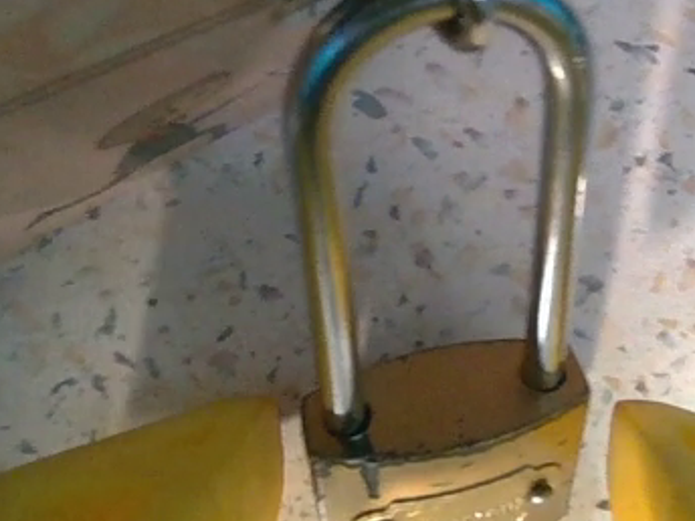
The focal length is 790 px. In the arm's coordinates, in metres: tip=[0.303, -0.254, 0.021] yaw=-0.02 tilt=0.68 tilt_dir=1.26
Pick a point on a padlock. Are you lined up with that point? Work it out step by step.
Padlock: pixel (443, 449)
Where the gripper would land if lowered straight down: (443, 443)
Gap right in the image ≈ -0.004 m
Gap up in the image ≈ 0.002 m
Image right, in the arm's axes = (cos(yaw), sin(yaw)) = (cos(-0.02), sin(-0.02)) = (1.000, -0.020)
Image up, in the arm's axes = (-sin(yaw), cos(yaw)) = (0.020, 1.000)
Move = gap right × image right + gap up × image up = -0.004 × (1.000, -0.020) + 0.002 × (0.020, 1.000) = (-0.004, 0.002) m
New position = tip + move = (0.303, -0.254) + (-0.004, 0.002) = (0.299, -0.252) m
Distance to move = √((-0.004)² + 0.002²) = 0.004 m
Lined up (within 0.02 m)? 0.004 < 0.02, so yes
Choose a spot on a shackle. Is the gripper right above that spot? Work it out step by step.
Shackle: pixel (399, 3)
Where the gripper would land if lowered straight down: (443, 443)
Gap right in the image ≈ -0.014 m
Gap up in the image ≈ 0.037 m
Image right, in the arm's axes = (cos(yaw), sin(yaw)) = (cos(-0.02), sin(-0.02)) = (1.000, -0.020)
Image up, in the arm's axes = (-sin(yaw), cos(yaw)) = (0.020, 1.000)
Move = gap right × image right + gap up × image up = -0.014 × (1.000, -0.020) + 0.037 × (0.020, 1.000) = (-0.013, 0.037) m
New position = tip + move = (0.303, -0.254) + (-0.013, 0.037) = (0.290, -0.217) m
Distance to move = √((-0.013)² + 0.037²) = 0.039 m
Lined up (within 0.02 m)? 0.039 ≥ 0.02, so no
